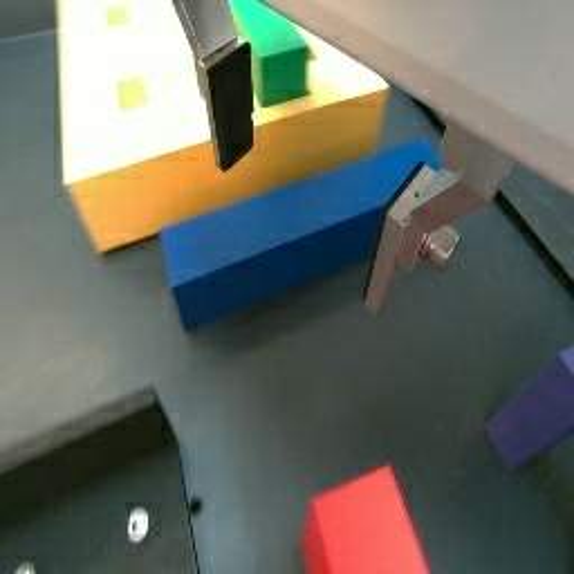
**Give the depth of the surface at 178,418 relative to the camera.
[a] 20.1 cm [b] 12.9 cm**
a

**Give the depth of the surface at 158,146 relative to the camera.
[a] 11.2 cm [b] 22.8 cm**
b

**Give the depth of the surface at 234,220 relative to the camera.
[a] 10.6 cm [b] 45.9 cm [c] 95.2 cm [d] 22.1 cm**
d

**Give the depth of the surface at 66,492 relative to the camera.
[a] 147.3 cm [b] 71.7 cm [c] 34.9 cm [d] 17.0 cm**
d

**Give the depth of the surface at 97,158 relative to the camera.
[a] 14.1 cm [b] 22.1 cm**
b

**Give the depth of the surface at 276,382 relative to the camera.
[a] 21.2 cm [b] 31.3 cm**
a

**Say the depth of the surface at 321,337.
[a] 22.7 cm [b] 10.1 cm [c] 15.2 cm [d] 33.9 cm**
a

**how far the surface at 276,382 from the surface at 97,158
[a] 15.5 cm [b] 7.2 cm [c] 1.6 cm [d] 3.3 cm**
a

